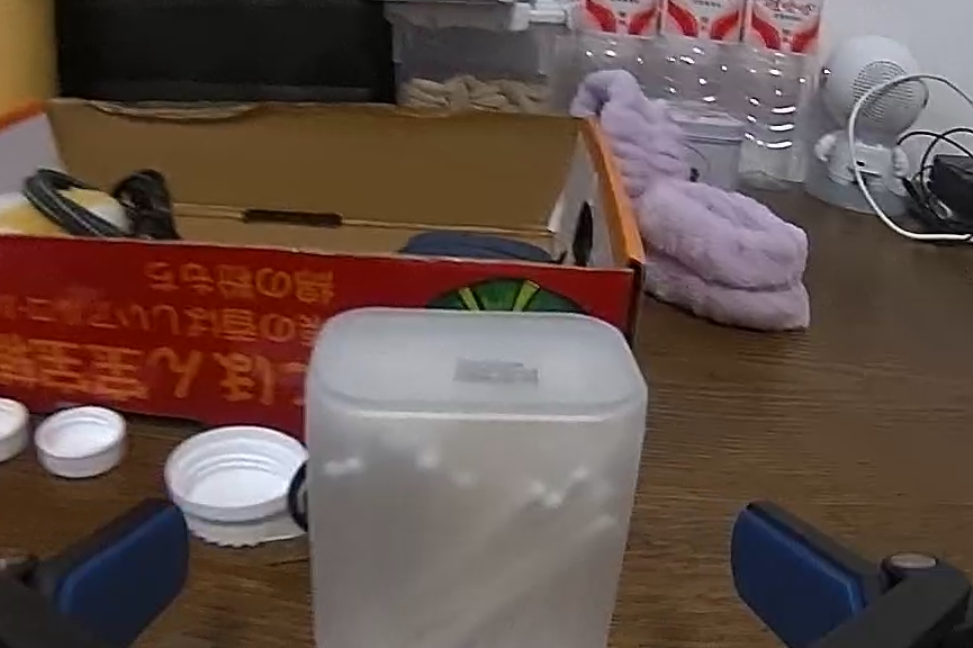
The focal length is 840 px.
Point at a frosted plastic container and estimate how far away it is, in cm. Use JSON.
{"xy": [470, 449], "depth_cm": 14.0}
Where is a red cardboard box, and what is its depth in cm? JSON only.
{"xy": [295, 205], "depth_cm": 46.8}
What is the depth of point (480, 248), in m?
0.346
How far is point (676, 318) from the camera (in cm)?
37.7
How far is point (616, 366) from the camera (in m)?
0.153
